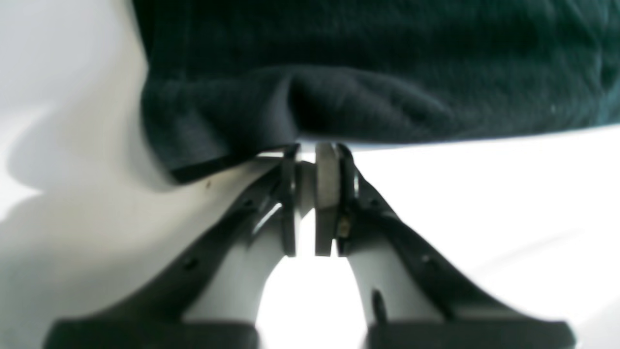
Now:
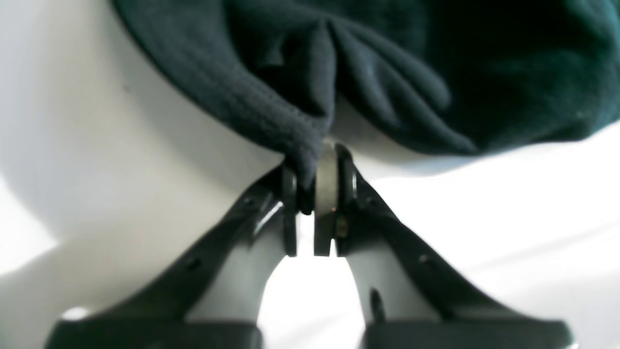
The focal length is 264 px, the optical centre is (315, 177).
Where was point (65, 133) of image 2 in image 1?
[109, 229]
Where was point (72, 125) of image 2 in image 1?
[122, 223]
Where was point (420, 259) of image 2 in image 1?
on the gripper
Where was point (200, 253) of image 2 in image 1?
on the gripper
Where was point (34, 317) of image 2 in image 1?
out of view
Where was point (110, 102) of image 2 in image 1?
[184, 208]
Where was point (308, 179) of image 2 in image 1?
moved
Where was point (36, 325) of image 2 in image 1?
out of view
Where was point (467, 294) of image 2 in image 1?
on the gripper
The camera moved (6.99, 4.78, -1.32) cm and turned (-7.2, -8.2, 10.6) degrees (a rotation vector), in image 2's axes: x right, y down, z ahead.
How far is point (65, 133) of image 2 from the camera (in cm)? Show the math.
In image 1: (109, 229)
Lens distortion: small
With the camera's turn undone = (109, 229) rotated by (7.2, 8.2, -10.6) degrees = (176, 222)
Parallax in x = 176 − 65 = 111 px
Pixels from centre = 176 − 315 = -139 px
Depth = (focal length × move right − pixels from centre × move ahead) ÷ parallax = (264 × 6.99 − (-139) × (-1.32)) ÷ 111 = (1845.36 − 183.48) ÷ 111 = 1661.88 ÷ 111 = 15.0 cm
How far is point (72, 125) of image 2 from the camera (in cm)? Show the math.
In image 1: (122, 223)
Lens distortion: small
With the camera's turn undone = (122, 223) rotated by (7.2, 8.2, -10.6) degrees = (185, 215)
Parallax in x = 185 − 72 = 113 px
Pixels from centre = 185 − 315 = -130 px
Depth = (focal length × move right − pixels from centre × move ahead) ÷ parallax = (264 × 6.99 − (-130) × (-1.32)) ÷ 113 = (1845.36 − 171.6) ÷ 113 = 1673.76 ÷ 113 = 14.8 cm
